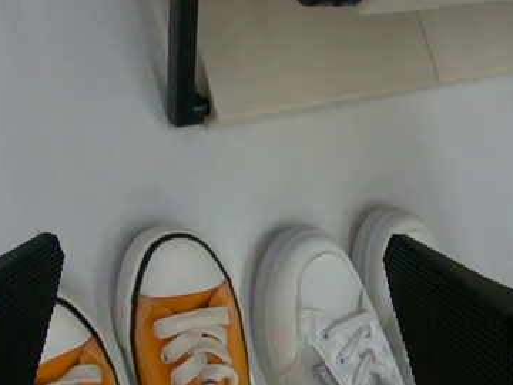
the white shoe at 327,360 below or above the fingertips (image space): below
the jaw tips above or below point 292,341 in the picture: above
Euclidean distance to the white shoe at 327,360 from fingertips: 0.28 meters
